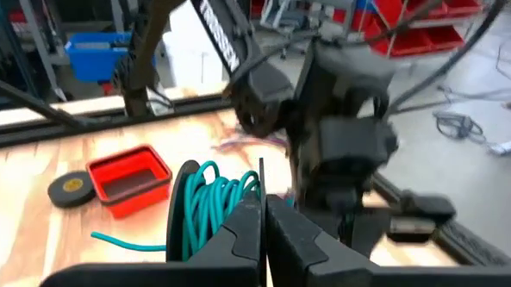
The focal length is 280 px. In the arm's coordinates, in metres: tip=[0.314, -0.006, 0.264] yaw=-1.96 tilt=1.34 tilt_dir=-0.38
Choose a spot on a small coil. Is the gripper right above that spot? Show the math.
Small coil: at (209, 202)
Spot straight below the gripper: below the image
Offset right in the image ≈ -0.020 m
Offset up in the image ≈ -0.003 m
Image right, in the arm's axes = (cos(yaw), sin(yaw)) = (cos(-1.96), sin(-1.96)) = (-0.379, -0.925)
Image up, in the arm's axes = (-sin(yaw), cos(yaw)) = (0.925, -0.379)
Move = offset right × image right + offset up × image up = -0.020 × (-0.379, -0.925) + (-0.003) × (0.925, -0.379) = (0.005, 0.020) m
Goal = tip + move = (0.314, -0.006) + (0.005, 0.020) = (0.319, 0.014) m
Length of the move = √(0.005² + 0.020²) = 0.021 m
Lined up (within 0.02 m)? 0.021 ≥ 0.02, so no
